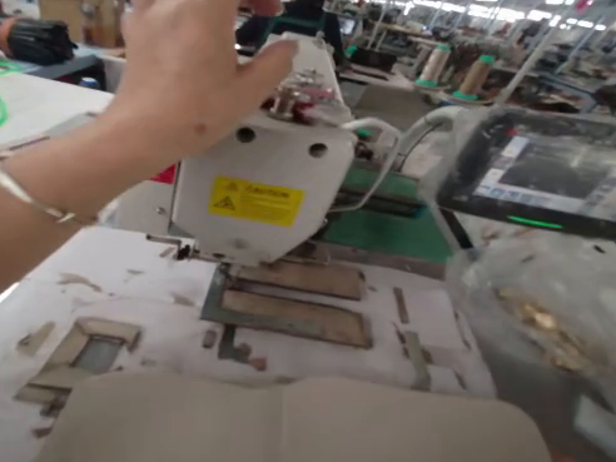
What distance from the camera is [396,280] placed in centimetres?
52.7

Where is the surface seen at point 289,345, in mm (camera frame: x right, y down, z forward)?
(-20, 143, 389)

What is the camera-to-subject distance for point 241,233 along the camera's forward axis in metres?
0.304

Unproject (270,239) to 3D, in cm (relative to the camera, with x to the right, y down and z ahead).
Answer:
(-3.0, 0.8, 30.8)

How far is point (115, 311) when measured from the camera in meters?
0.364

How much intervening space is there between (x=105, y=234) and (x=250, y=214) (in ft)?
0.820

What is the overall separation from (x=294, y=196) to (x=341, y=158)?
0.046 metres

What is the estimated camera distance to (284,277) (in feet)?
1.452

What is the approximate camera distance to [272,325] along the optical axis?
0.389 meters

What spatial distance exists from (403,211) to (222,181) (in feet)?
1.437

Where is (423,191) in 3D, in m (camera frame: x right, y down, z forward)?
(0.121, -0.058, 0.444)

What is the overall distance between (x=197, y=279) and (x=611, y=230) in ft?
1.447

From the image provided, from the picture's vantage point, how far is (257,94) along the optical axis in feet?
0.629

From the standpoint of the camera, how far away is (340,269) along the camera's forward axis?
0.478 m

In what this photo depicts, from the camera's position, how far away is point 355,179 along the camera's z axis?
0.808 meters

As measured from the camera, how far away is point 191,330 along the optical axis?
1.222 feet
